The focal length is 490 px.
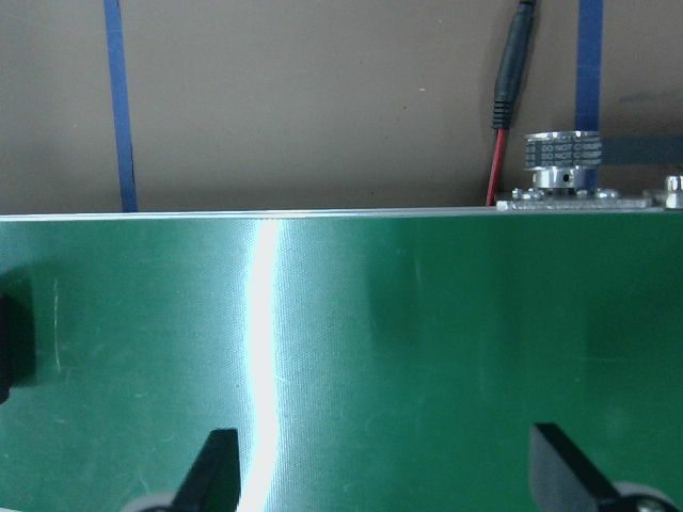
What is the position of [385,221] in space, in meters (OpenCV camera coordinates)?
(0.014, -0.012, 0.182)

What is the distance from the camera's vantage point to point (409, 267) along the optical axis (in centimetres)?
18.4

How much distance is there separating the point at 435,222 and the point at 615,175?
9.7cm

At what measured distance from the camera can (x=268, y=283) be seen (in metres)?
0.199

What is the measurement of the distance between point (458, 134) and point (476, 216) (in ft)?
0.245

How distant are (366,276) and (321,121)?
0.100 meters

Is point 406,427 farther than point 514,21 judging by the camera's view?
No

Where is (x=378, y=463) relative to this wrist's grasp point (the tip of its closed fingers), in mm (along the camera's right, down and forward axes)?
(1, 25, 40)

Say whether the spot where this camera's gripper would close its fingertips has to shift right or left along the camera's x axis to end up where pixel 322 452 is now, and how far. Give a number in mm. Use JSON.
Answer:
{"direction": "left", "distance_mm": 21}

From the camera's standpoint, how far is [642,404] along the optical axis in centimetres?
17.2

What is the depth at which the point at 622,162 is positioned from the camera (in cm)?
18.1

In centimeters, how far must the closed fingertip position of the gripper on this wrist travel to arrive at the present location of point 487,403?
4.9

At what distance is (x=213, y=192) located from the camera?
0.886ft

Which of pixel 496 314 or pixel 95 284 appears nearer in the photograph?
pixel 496 314

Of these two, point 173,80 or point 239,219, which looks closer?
point 239,219

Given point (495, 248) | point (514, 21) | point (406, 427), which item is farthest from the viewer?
point (514, 21)

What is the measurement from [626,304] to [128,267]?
7.71 inches

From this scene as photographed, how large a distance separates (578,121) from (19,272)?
265 mm

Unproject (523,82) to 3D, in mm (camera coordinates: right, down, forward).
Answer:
(80, -78, 224)

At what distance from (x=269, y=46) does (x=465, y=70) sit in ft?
0.326

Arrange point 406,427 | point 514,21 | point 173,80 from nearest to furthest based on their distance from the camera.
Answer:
point 406,427
point 514,21
point 173,80

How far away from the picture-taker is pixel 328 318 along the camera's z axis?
195 millimetres

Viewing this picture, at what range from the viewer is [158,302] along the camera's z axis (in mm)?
213

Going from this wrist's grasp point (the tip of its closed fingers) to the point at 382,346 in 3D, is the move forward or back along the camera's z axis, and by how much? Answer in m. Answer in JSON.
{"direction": "forward", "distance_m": 0.032}

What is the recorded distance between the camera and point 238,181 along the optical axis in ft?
0.872

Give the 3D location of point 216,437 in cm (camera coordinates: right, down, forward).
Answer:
(-3.7, 5.1, 13.7)

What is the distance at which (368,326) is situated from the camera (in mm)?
192
